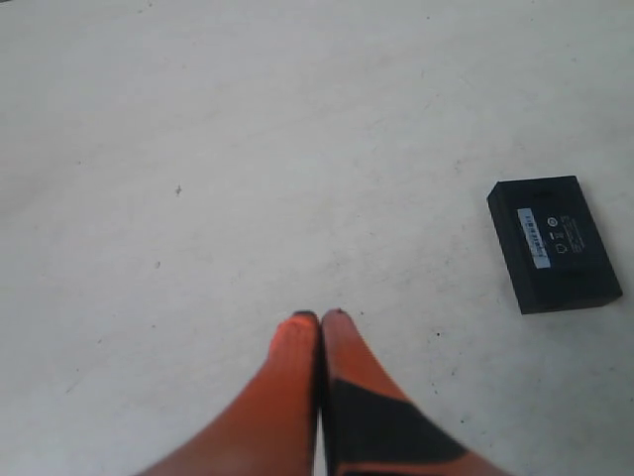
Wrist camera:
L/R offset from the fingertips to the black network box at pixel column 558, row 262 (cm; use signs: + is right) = +14.3
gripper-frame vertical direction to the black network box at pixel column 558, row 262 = down
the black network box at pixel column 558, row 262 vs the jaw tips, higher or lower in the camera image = higher
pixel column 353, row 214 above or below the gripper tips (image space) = above
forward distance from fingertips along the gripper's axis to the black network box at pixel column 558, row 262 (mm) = 166
